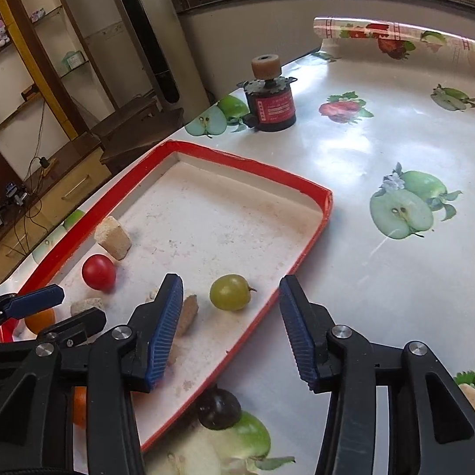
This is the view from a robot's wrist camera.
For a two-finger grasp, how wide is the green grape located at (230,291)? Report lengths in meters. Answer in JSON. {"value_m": 0.027}
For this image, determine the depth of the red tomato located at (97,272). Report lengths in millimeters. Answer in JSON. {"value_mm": 207}
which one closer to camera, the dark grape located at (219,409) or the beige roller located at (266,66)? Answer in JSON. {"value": "dark grape"}
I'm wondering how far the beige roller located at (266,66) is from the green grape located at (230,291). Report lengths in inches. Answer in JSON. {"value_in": 9.3}
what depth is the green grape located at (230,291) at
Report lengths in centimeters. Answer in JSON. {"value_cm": 17.2}
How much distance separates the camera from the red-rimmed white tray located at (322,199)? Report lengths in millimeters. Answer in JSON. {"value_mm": 200}
